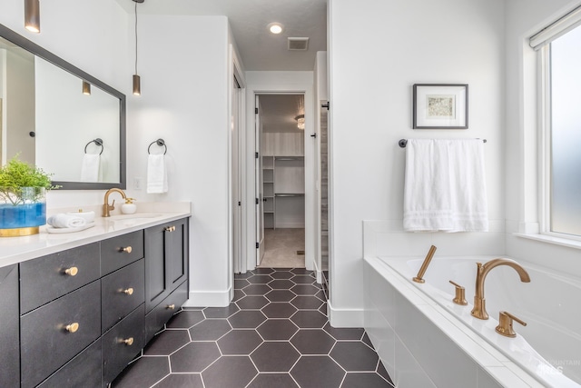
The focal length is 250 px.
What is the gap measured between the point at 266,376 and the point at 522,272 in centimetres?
129

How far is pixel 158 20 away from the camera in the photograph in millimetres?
2162

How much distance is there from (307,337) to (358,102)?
5.63ft

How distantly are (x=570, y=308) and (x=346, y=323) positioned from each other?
124 cm

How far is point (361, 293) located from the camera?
1.85 meters

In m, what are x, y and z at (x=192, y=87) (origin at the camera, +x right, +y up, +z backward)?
(-0.85, 0.93, -2.18)

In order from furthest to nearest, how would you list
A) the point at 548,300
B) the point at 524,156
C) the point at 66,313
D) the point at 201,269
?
the point at 201,269
the point at 524,156
the point at 548,300
the point at 66,313

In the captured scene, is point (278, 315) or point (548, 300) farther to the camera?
point (278, 315)

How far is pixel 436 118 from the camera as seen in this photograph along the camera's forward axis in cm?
185

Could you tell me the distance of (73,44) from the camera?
66.2 inches

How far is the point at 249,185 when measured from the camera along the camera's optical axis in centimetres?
312

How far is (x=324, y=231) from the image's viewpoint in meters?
2.62

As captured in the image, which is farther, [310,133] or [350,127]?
[310,133]

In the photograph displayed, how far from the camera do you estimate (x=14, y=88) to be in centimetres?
127

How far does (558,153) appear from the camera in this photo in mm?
1642

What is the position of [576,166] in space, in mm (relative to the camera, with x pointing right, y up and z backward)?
(1769, 169, -1539)

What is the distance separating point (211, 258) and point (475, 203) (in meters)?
2.13

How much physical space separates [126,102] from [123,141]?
1.19 ft

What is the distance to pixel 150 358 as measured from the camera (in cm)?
148

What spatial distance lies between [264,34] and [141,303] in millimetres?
2491

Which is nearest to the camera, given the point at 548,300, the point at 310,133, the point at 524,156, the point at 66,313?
the point at 66,313

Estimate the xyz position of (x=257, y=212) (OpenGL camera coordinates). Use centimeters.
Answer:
(-43, -23, -321)

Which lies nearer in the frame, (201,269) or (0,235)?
(0,235)
